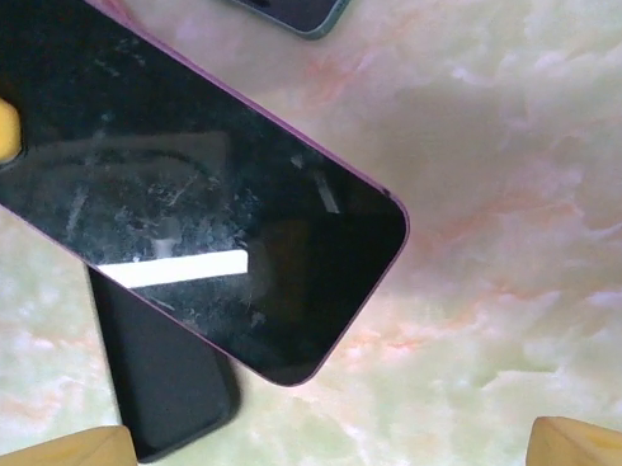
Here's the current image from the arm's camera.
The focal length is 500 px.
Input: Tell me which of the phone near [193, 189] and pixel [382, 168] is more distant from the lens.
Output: pixel [382, 168]
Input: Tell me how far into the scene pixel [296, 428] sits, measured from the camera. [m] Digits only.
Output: 0.217
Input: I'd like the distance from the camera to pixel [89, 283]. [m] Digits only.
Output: 0.309
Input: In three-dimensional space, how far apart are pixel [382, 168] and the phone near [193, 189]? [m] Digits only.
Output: 0.103
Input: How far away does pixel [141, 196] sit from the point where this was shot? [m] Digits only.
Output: 0.151
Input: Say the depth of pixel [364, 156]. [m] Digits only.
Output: 0.230
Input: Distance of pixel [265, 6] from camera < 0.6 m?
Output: Yes.
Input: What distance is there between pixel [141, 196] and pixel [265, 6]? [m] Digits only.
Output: 0.167
